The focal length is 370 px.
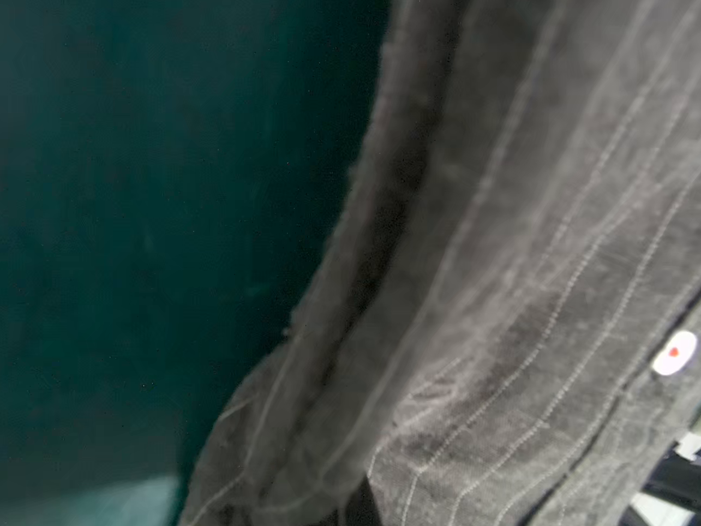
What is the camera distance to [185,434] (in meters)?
0.072

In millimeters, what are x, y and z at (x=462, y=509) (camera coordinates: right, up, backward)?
(36, -75, -123)

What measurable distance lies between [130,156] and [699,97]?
0.299 ft

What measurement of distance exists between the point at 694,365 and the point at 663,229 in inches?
3.02

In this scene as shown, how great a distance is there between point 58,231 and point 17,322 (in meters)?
0.014

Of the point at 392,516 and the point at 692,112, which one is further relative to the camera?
the point at 392,516

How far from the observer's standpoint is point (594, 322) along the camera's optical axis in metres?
0.095

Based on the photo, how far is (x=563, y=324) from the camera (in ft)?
0.304

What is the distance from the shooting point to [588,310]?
0.092 metres

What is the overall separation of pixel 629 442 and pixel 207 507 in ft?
0.472

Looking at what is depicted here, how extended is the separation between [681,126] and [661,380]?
0.092 meters

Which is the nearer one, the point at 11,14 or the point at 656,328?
the point at 11,14

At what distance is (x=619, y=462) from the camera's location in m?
0.142

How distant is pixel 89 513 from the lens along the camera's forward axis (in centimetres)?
7.0

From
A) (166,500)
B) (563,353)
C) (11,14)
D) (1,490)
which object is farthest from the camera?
(563,353)

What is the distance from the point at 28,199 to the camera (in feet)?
0.139

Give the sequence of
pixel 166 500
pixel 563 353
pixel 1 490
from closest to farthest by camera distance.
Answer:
pixel 1 490 → pixel 166 500 → pixel 563 353

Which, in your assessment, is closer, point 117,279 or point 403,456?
point 117,279

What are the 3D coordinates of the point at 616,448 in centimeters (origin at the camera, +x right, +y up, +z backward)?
(9.3, -6.1, -13.4)

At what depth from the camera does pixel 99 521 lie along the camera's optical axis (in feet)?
0.237

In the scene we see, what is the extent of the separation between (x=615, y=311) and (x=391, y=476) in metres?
0.073

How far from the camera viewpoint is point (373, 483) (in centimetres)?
10.5

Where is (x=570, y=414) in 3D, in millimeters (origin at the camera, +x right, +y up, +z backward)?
(66, -42, -113)
